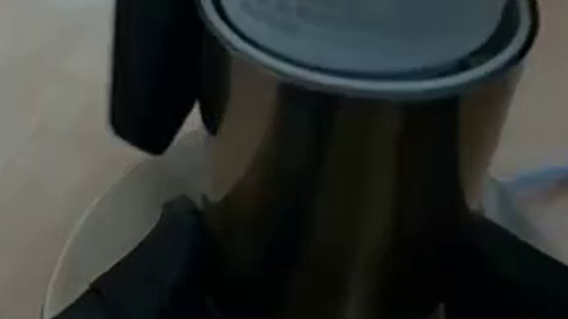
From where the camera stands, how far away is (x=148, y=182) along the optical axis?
133 millimetres

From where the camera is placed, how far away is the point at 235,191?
3.13 inches

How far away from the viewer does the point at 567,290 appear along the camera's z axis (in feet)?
0.252

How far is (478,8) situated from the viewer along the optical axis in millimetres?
61

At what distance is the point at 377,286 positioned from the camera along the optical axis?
0.273ft

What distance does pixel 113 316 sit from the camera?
0.070 meters

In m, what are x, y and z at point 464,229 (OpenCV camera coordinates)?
(0.026, 0.010, 0.093)

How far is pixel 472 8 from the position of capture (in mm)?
61

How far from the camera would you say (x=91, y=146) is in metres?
0.164

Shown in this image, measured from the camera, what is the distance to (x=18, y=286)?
0.135 metres

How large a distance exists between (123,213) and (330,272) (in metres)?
0.060

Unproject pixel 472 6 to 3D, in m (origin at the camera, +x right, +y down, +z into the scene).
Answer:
(0.018, -0.015, 0.060)

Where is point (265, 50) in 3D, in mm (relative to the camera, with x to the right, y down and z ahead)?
(-2, -11, 65)
